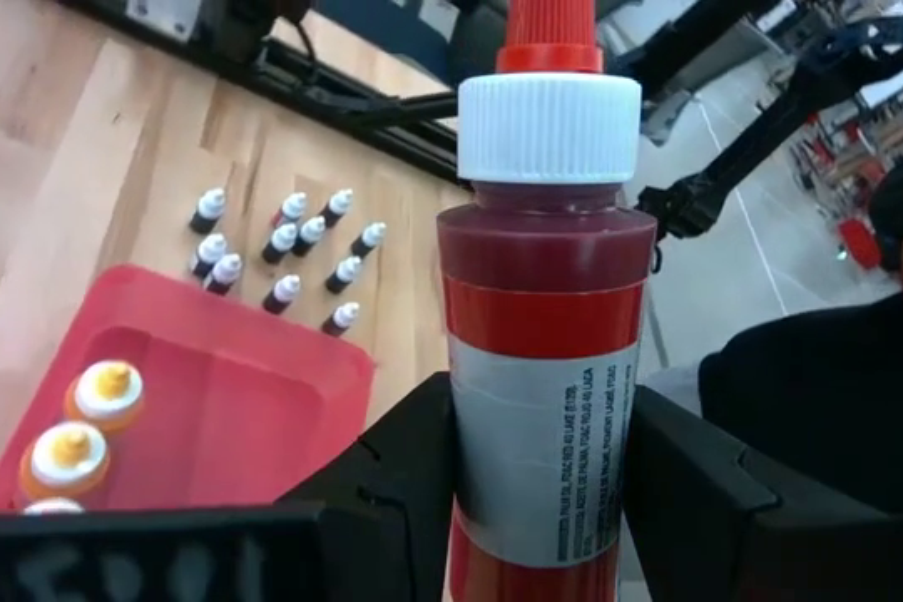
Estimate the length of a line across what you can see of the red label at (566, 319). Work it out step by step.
Actual size ≈ 2.9 cm
Opposite edges: (448, 316), (640, 321)
Apparent size = √((640 - 448)² + (321 - 316)²) = 192 px
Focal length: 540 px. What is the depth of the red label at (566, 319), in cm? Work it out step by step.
Depth = focal length × actual size / apparent size = 540 × 2.9 / 192 = 8.2 cm
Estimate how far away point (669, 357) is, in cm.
260.9
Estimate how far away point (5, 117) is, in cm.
38.7
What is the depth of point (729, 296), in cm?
340.4
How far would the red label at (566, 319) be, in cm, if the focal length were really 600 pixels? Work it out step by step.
Depth = focal length × actual size / apparent size = 600 × 2.9 / 192 = 9.1 cm
